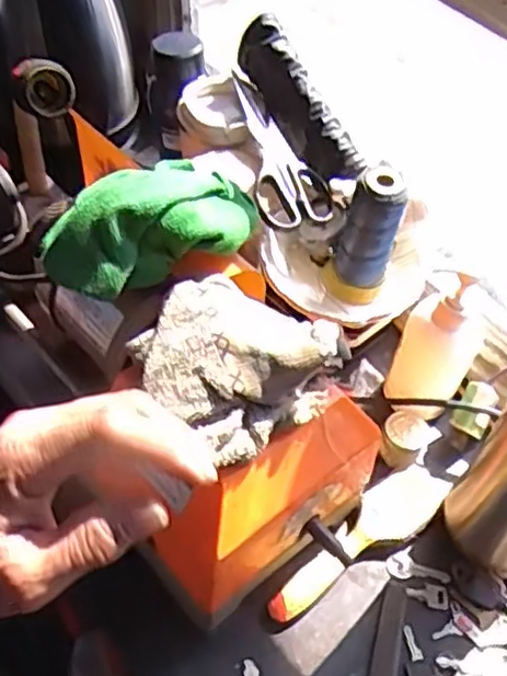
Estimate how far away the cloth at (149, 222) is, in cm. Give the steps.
Opposite edges: (44, 268), (240, 188)
Real span ≈ 14.2 cm
Span in the image = √((240 - 44)² + (268 - 188)²) = 212 px
Focal length ≈ 740 px
Depth = focal length · real span / span in the image = 740 · 14.2 / 212 = 49.6 cm
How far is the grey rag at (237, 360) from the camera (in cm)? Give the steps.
Opposite edges: (174, 284), (305, 423)
Real span ≈ 11.8 cm
Span in the image = √((305 - 174)² + (423 - 284)²) = 191 px
Depth = focal length · real span / span in the image = 740 · 11.8 / 191 = 45.7 cm
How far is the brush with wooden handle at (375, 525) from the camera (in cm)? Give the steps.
Opposite edges: (267, 609), (449, 480)
Real span ≈ 17.7 cm
Span in the image = √((449 - 267)² + (609 - 480)²) = 223 px
Depth = focal length · real span / span in the image = 740 · 17.7 / 223 = 58.7 cm
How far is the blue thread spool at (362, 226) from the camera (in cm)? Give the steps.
Opposite edges: (393, 168), (341, 301)
Real span ≈ 12.2 cm
Span in the image = √((393 - 341)² + (301 - 168)²) = 143 px
Depth = focal length · real span / span in the image = 740 · 12.2 / 143 = 63.1 cm
